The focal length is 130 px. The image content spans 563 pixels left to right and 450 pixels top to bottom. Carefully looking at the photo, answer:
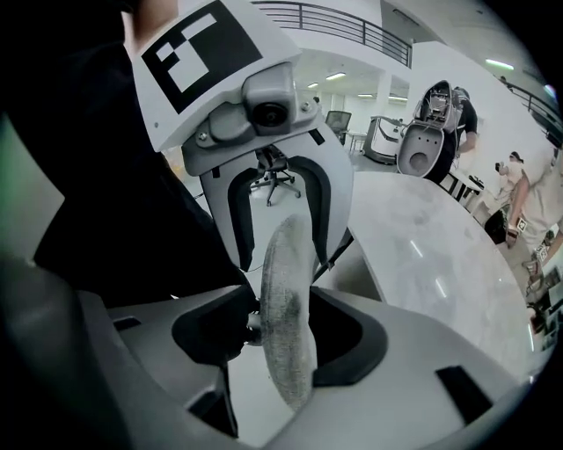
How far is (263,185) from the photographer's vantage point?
5.870 feet

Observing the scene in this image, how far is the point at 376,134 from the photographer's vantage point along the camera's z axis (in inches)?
91.38

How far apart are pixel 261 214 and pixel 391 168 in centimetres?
314.6

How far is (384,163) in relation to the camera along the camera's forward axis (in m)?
2.556

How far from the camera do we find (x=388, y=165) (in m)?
2.533

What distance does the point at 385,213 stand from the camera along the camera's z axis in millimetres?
254

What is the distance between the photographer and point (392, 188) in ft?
1.094

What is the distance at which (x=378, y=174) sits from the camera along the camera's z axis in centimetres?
39.5

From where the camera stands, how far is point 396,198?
297 millimetres

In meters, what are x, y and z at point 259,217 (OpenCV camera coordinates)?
(-0.230, -0.054, 1.365)

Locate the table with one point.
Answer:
[431,255]

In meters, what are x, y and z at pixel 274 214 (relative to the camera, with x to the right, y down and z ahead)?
(-0.066, -0.082, 1.374)
